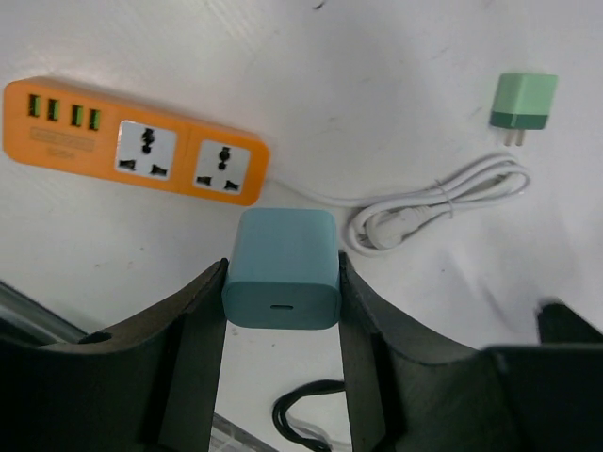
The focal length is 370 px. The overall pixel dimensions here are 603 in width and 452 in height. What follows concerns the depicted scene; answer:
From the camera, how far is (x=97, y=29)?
229 mm

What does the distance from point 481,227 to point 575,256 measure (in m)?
0.160

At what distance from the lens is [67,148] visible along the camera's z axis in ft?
0.735

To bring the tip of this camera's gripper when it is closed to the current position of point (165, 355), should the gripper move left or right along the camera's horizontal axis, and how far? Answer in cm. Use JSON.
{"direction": "left", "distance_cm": 2.1}

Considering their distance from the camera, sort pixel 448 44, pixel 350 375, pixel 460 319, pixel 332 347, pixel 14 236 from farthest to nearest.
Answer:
pixel 460 319 → pixel 332 347 → pixel 448 44 → pixel 14 236 → pixel 350 375

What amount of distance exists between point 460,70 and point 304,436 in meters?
0.420

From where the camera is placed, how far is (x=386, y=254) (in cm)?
36.3

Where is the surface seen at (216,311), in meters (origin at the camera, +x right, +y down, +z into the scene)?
(-0.027, 0.027, 0.118)

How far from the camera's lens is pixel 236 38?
0.251m

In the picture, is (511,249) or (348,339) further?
(511,249)

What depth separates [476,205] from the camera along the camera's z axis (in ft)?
1.198

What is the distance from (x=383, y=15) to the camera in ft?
0.890

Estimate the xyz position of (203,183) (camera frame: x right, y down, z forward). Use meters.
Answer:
(-0.067, -0.031, 0.256)

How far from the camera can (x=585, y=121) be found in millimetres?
362

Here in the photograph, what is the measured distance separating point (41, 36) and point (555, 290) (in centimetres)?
56.7

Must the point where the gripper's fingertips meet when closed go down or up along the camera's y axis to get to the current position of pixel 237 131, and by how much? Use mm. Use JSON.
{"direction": "up", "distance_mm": 87}

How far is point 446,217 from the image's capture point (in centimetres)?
36.1

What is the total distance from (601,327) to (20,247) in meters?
0.692

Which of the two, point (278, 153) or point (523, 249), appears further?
point (523, 249)

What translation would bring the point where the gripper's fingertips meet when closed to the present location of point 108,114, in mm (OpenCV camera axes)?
(-111, -87, 74)

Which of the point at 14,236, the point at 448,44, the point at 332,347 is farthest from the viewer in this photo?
the point at 332,347

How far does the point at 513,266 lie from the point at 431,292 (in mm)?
106

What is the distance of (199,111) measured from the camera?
0.264 metres

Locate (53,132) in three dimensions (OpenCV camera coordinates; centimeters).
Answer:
(-14.8, -5.8, 21.9)

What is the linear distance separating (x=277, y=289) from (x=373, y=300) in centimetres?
3.4

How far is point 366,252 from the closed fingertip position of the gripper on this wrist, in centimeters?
19.5

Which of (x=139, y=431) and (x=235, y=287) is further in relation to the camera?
(x=235, y=287)
